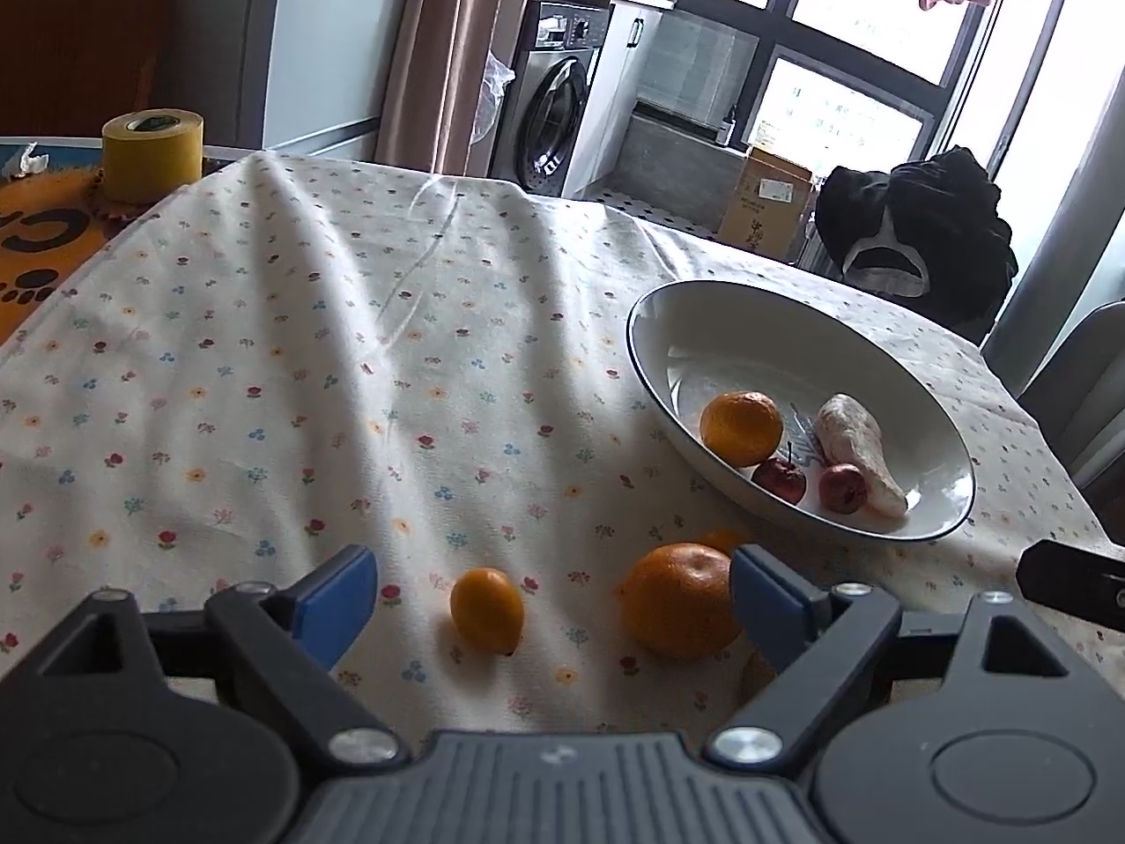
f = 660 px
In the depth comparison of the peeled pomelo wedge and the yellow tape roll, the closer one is the peeled pomelo wedge.
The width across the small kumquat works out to 24 mm.
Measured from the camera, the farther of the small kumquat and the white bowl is the white bowl.
